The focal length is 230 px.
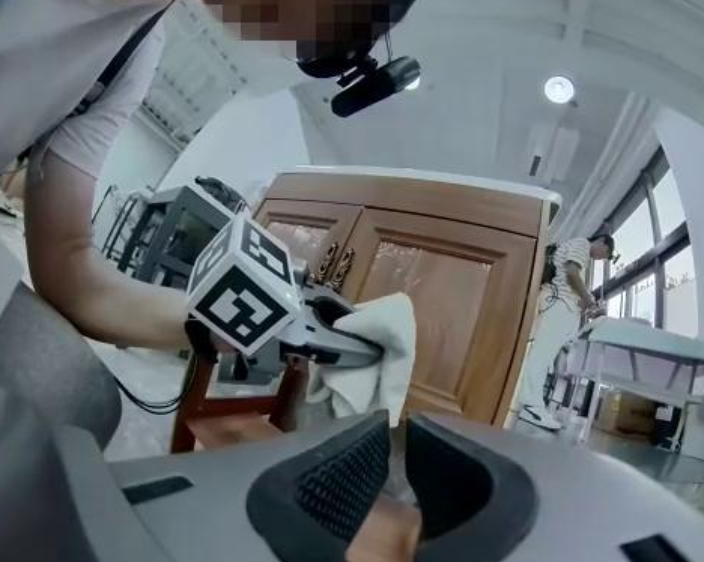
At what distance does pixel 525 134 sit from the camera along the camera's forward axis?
150.20 inches

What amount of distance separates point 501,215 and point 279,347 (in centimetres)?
33.5

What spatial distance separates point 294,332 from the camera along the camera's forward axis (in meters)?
0.198

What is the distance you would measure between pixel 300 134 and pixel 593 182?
6.644 m

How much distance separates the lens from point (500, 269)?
0.260 m

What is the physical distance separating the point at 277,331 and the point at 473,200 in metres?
0.326

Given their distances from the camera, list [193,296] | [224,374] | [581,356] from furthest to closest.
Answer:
[581,356] → [224,374] → [193,296]

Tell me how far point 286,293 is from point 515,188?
0.363 m

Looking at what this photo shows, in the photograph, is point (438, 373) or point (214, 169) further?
point (214, 169)

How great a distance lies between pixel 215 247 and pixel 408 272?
0.241 m

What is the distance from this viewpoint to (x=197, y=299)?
15.7 cm

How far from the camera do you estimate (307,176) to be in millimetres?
502

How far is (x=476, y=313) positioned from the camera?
260mm

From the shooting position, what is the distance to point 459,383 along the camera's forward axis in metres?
0.238

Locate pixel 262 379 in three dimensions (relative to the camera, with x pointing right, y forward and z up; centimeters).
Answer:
(-10.2, 23.7, -10.7)

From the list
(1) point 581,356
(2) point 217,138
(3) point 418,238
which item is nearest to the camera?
(3) point 418,238

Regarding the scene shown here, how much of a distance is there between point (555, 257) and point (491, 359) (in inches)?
69.17

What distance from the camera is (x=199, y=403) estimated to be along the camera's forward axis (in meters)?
0.480

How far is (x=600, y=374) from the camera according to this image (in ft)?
2.830

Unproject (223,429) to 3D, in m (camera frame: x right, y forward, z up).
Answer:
(-0.338, 0.482, -0.357)

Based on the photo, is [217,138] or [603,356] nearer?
[603,356]

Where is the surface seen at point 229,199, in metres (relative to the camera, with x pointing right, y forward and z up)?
(-1.423, 2.497, 0.941)

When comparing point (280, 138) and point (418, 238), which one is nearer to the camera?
point (418, 238)
